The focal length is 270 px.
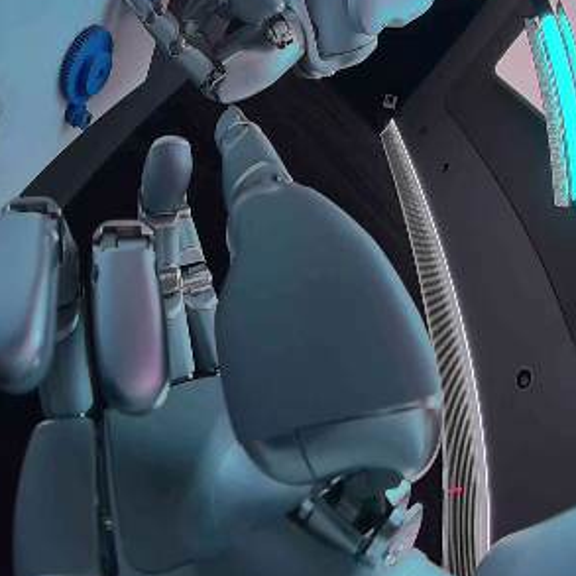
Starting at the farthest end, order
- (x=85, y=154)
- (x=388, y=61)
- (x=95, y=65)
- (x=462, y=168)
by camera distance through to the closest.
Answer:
1. (x=388, y=61)
2. (x=462, y=168)
3. (x=85, y=154)
4. (x=95, y=65)

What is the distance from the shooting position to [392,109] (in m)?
2.517

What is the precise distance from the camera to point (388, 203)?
1981 mm

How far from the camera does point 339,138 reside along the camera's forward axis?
1835 millimetres

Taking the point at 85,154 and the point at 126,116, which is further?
the point at 126,116

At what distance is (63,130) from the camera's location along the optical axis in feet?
0.555

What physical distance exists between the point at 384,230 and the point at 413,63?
1810mm

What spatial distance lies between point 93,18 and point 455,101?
9.005 feet

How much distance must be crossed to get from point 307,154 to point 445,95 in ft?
5.861

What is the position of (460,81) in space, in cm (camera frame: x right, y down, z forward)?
(172.5, -142.3, 192.6)

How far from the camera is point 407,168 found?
2.214 meters

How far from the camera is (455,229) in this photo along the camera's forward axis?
1644 millimetres

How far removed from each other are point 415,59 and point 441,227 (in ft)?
5.447

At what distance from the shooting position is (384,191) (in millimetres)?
2032

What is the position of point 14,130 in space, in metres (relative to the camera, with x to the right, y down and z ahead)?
(-0.194, -0.081, 0.106)

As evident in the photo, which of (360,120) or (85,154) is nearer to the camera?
(85,154)

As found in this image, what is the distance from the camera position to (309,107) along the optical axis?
1719 mm

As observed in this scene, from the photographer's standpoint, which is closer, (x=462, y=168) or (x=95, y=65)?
(x=95, y=65)

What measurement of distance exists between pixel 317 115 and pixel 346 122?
0.503 m

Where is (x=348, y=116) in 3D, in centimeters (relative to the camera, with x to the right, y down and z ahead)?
(61.2, -124.1, 223.4)

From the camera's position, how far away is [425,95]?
7.564 ft

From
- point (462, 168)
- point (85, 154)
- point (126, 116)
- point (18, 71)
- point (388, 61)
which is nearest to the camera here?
point (18, 71)

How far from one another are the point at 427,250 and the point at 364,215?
0.580m
